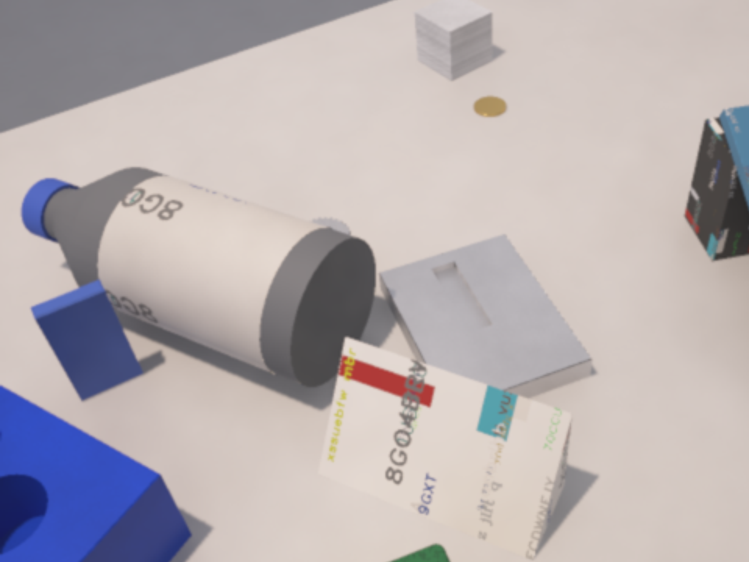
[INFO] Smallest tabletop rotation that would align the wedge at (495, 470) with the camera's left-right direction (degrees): 28°
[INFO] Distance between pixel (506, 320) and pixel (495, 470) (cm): 8.6 cm
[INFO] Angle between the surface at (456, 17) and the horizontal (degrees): 1°
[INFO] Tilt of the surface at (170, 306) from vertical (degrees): 14°
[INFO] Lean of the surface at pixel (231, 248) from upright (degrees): 71°
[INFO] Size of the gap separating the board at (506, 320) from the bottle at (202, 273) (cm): 0.9 cm
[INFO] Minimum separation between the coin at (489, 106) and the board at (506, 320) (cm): 11.8 cm
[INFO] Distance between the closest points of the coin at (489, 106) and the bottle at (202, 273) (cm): 17.0 cm
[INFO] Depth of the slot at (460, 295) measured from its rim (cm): 0.4 cm
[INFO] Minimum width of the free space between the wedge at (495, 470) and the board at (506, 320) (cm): 0.7 cm
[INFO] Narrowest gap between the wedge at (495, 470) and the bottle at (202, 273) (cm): 1.9 cm
